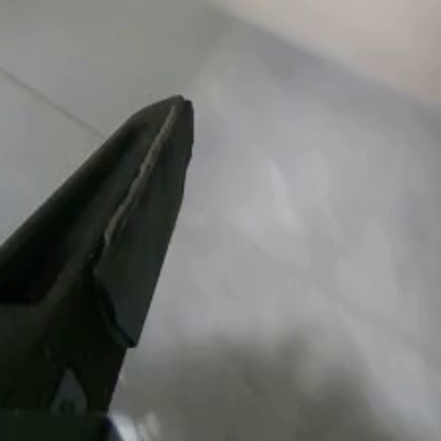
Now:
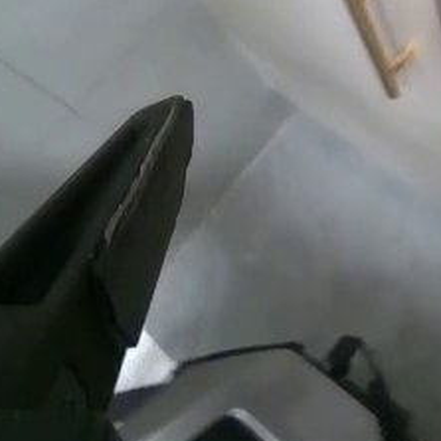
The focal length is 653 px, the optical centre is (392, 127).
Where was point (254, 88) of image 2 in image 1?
[190, 9]
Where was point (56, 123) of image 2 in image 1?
out of view
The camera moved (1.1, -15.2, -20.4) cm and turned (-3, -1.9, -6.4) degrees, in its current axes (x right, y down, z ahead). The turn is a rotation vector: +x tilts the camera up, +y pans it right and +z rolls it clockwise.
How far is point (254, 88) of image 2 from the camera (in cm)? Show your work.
Match in image 1: (190, 9)
Lens distortion: small
With the camera's turn undone = (190, 9) rotated by (3, 1.9, 6.4) degrees = (228, -46)
Disparity in y = -46 - 88 = -134 px
Pixels from centre = -46 - 127 = -173 px
Depth = (focal length * move down - pixels from centre * move ahead) / disparity = (653 * (-15.2) - (-173) * (-20.4)) / (-134) = (-9925.6 - 3529.2) / (-134) = -13454.8 / (-134) = 100.4 cm
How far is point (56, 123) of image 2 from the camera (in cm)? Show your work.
Match in image 1: out of view, so can't triangulate
Depth ≈ 76.0 cm
